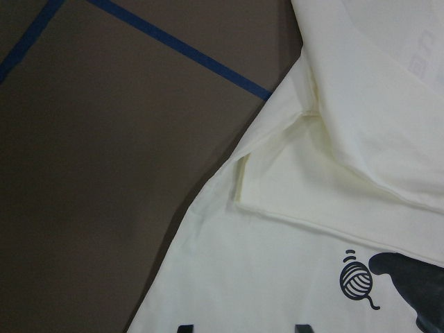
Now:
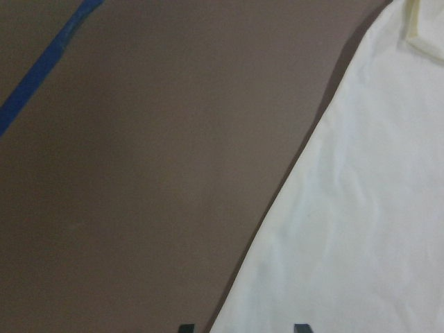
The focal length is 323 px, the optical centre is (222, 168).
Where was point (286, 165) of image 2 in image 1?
out of view
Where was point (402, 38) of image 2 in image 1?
[231, 199]
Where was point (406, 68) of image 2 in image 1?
[233, 230]
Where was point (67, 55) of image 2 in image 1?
out of view
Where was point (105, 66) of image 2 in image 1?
out of view
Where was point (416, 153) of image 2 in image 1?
[241, 314]
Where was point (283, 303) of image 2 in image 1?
out of view
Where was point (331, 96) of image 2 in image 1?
[158, 272]
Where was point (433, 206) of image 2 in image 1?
out of view
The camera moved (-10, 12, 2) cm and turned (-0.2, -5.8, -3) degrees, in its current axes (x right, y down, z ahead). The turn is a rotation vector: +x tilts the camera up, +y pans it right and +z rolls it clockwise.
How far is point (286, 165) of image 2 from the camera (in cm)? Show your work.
In image 1: out of view, so can't triangulate
Depth ≈ 20.4 cm
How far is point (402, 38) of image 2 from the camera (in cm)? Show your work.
In image 1: (231, 199)
Lens distortion: small
Without the rotation = (231, 199) rotated by (0.2, 5.8, 3) degrees = (262, 199)
Parallax in y = 199 − 38 = 161 px
Pixels from centre = 199 − 168 = 31 px
Depth = (focal length × move down − pixels from centre × move ahead) ÷ parallax = (323 × 12 − 31 × 2) ÷ 161 = (3876 − 62) ÷ 161 = 3814 ÷ 161 = 23.7 cm
